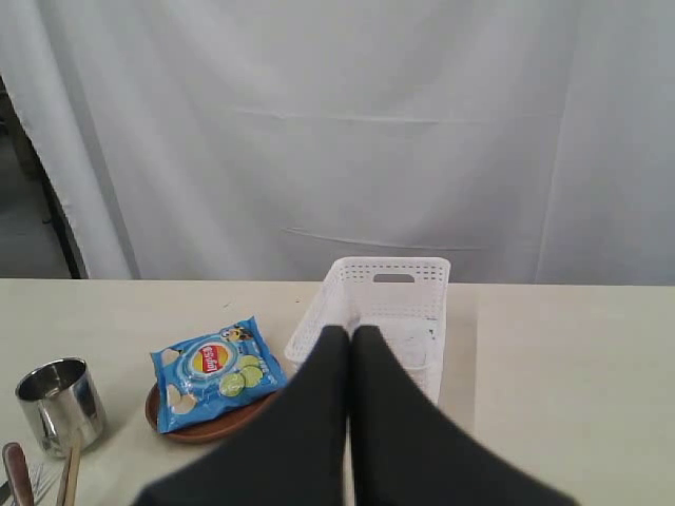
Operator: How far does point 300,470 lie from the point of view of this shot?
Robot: About 61mm.
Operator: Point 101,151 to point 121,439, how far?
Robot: Around 826mm, point to point.
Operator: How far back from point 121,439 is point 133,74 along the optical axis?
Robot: 569mm.
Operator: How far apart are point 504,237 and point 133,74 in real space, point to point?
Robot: Just about 861mm.
